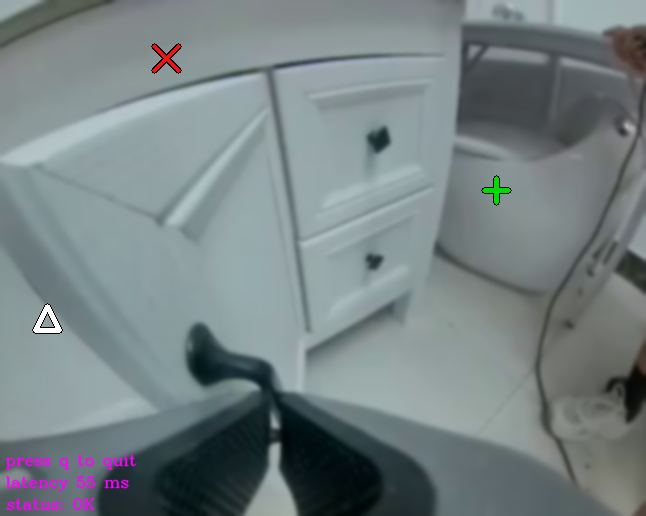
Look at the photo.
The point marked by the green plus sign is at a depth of 71.9 centimetres.
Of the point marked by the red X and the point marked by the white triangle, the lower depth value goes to the point marked by the red X.
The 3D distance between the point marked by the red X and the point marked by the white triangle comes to 32.4 centimetres.
